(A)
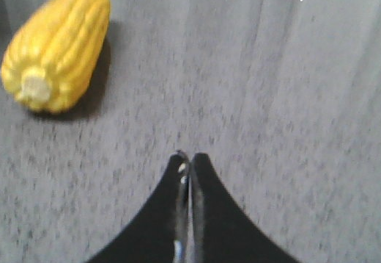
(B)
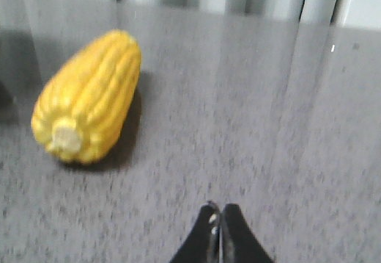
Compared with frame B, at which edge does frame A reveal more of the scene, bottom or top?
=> bottom
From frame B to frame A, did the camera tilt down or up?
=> down
